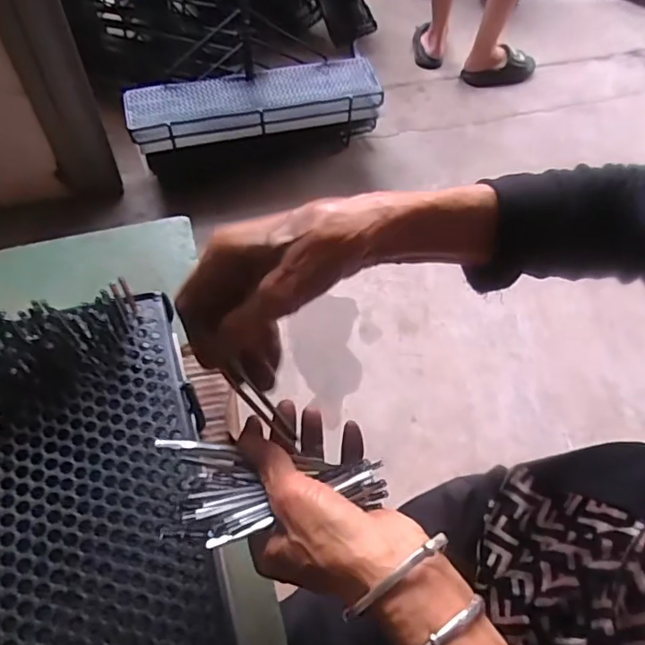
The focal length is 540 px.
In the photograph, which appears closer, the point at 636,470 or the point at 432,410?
the point at 636,470

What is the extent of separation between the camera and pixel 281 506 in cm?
30.0

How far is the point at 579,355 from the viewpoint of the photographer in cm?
118.8

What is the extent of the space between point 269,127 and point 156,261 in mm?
946

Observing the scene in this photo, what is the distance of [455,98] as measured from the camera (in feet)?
5.720

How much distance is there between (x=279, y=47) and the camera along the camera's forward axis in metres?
1.489

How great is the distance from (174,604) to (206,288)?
184mm

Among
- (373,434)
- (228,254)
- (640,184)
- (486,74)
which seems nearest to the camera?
(228,254)

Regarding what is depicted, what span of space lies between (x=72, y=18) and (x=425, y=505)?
174.1 centimetres

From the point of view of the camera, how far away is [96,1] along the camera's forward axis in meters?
1.560

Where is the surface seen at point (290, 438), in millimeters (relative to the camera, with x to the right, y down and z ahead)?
(-21, 76, 359)

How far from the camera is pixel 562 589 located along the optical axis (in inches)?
13.28

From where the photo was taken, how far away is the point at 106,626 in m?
0.310

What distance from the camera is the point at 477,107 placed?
1.780 m

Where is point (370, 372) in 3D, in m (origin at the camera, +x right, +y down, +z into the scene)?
(0.105, 0.107, 1.178)

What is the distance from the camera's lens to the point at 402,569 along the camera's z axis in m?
0.256

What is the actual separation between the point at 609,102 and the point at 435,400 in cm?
130.3

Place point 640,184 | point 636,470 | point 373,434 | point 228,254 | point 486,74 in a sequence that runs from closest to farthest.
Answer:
1. point 228,254
2. point 640,184
3. point 636,470
4. point 373,434
5. point 486,74

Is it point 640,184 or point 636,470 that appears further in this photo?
point 636,470

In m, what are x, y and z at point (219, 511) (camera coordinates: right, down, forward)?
(-0.057, 0.104, 0.302)

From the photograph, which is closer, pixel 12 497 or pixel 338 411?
pixel 12 497

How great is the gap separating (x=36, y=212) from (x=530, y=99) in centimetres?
158.1

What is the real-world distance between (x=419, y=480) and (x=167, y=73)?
4.527 feet
